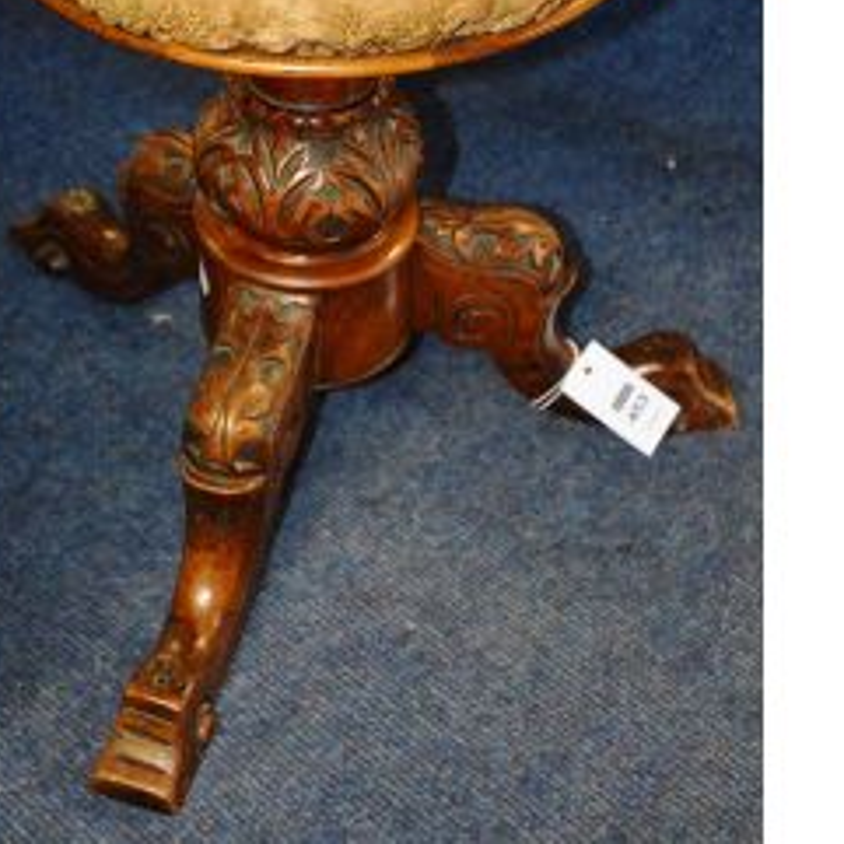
To pick up the white paper tag, how wide is it across, in feet?
=> 0.1
Along its longest axis, how long is the white paper tag, in feet?
=> 0.2
Find the depth of the white paper tag. In feet, please.
=> 5.4
distance camera the carved scroll foot seen at (218,537)
In feet, please.
=> 5.0
Quick one: depth of the cabriole leg seen at (523,302), in feet?
=> 5.3
